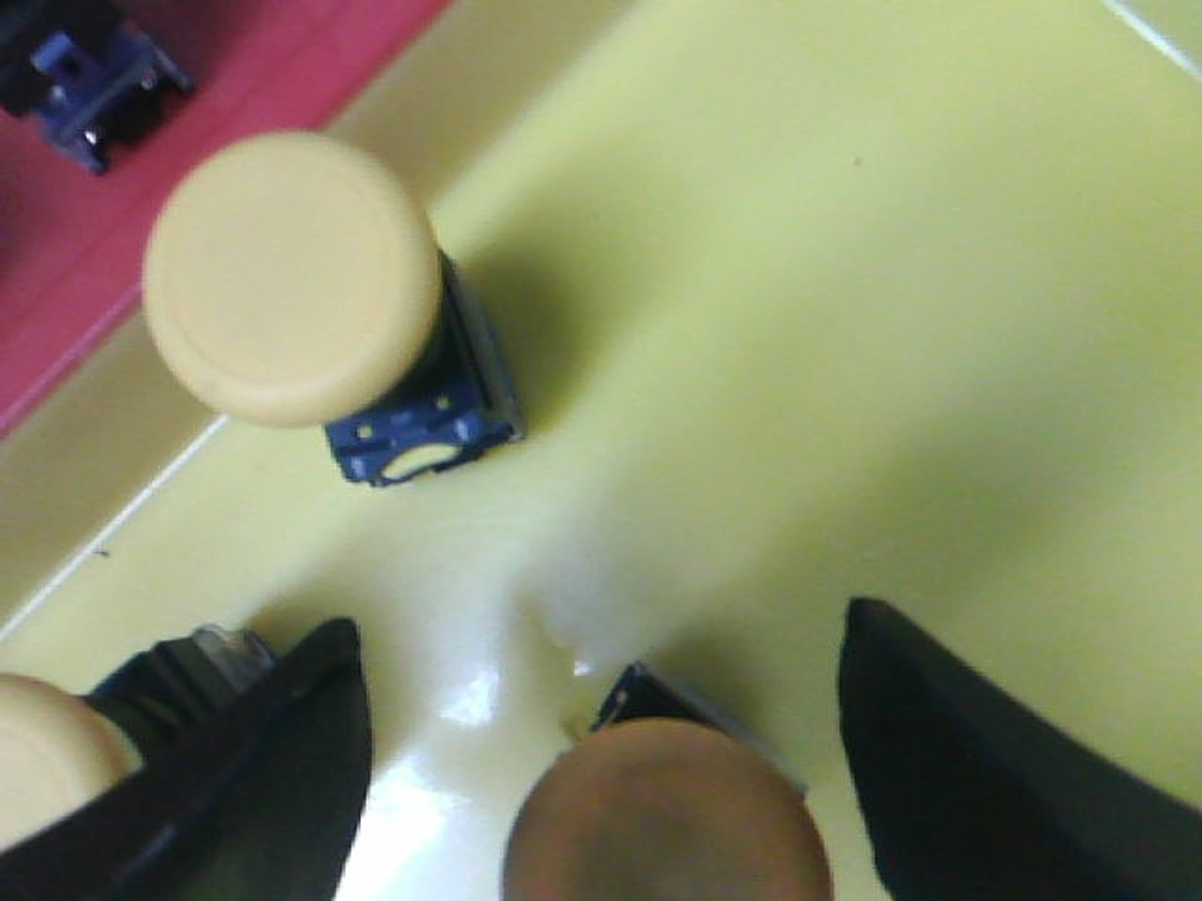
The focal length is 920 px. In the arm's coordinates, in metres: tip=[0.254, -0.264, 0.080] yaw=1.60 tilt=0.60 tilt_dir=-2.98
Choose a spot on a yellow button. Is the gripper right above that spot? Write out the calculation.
Yellow button: at (293, 286)
Spot straight below the gripper: (647, 671)
Gap right in the picture: about -0.040 m
Gap up in the picture: about 0.051 m
Picture right, in the arm's axes = (cos(yaw), sin(yaw)) = (cos(1.60), sin(1.60)) = (-0.029, 1.000)
Picture up, in the arm's axes = (-sin(yaw), cos(yaw)) = (-1.000, -0.029)
Move = gap right * picture right + gap up * picture up = -0.040 * (-0.029, 1.000) + 0.051 * (-1.000, -0.029) = (-0.050, -0.041) m
New position = tip + move = (0.254, -0.264) + (-0.050, -0.041) = (0.204, -0.305) m
Length of the move = sqrt((-0.050)^2 + (-0.041)^2) = 0.065 m
Lined up (within 0.02 m)? 0.065 >= 0.02, so no
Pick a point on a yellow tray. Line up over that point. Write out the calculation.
Yellow tray: at (836, 273)
Spot straight below the gripper: (647, 671)
Gap right in the picture: about 0.041 m
Gap up in the picture: about 0.079 m
Picture right, in the arm's axes = (cos(yaw), sin(yaw)) = (cos(1.60), sin(1.60)) = (-0.029, 1.000)
Picture up, in the arm's axes = (-sin(yaw), cos(yaw)) = (-1.000, -0.029)
Move = gap right * picture right + gap up * picture up = 0.041 * (-0.029, 1.000) + 0.079 * (-1.000, -0.029) = (-0.080, 0.039) m
New position = tip + move = (0.254, -0.264) + (-0.080, 0.039) = (0.174, -0.225) m
Length of the move = sqrt((-0.080)^2 + 0.039^2) = 0.089 m
Lined up already (within 0.02 m)? 0.089 >= 0.02, so no
